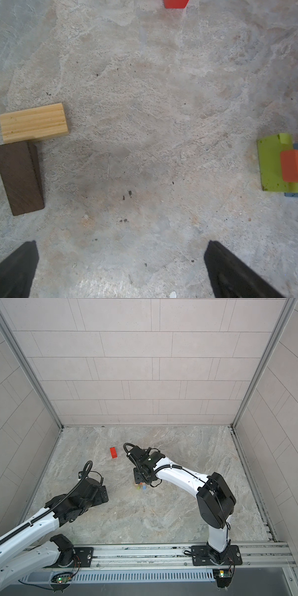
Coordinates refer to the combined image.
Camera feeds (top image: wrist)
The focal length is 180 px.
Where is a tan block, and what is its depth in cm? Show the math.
Pixel: (33, 123)
Endpoints: (30, 108), (36, 139)
Size in the image = √((36 - 30)² + (139 - 108)²) = 32 px
Real size ≈ 3.0 cm
Depth = focal length · real size / size in the image = 180 · 3.0 / 32 = 16.9 cm
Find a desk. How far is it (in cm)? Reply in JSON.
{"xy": [152, 87], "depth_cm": 21.9}
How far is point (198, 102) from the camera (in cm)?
22.4
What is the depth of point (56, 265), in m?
0.17
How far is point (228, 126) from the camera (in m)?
0.23
